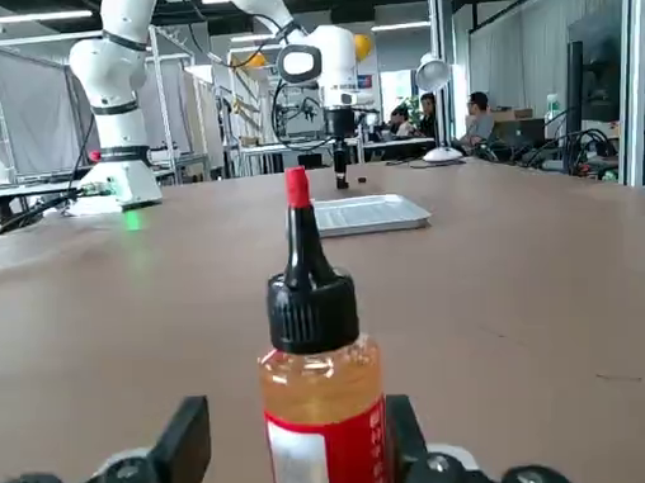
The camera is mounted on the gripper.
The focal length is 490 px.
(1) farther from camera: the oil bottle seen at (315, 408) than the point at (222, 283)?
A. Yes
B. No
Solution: B. No
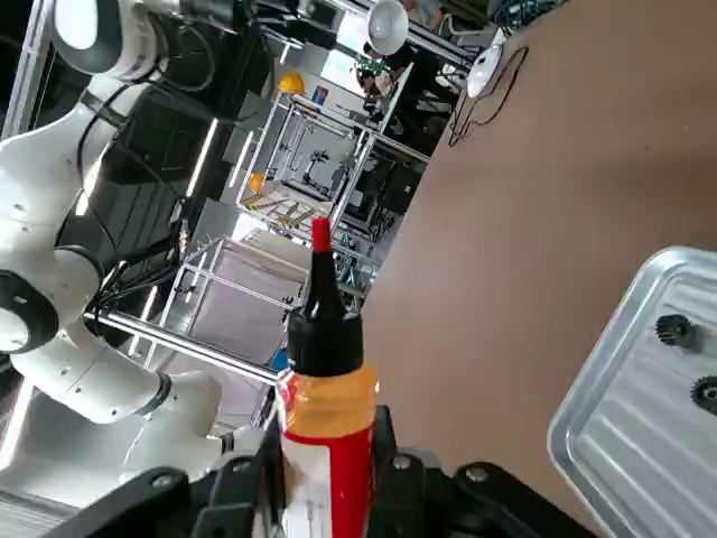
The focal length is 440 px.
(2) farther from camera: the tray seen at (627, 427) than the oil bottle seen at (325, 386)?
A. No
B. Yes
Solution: B. Yes
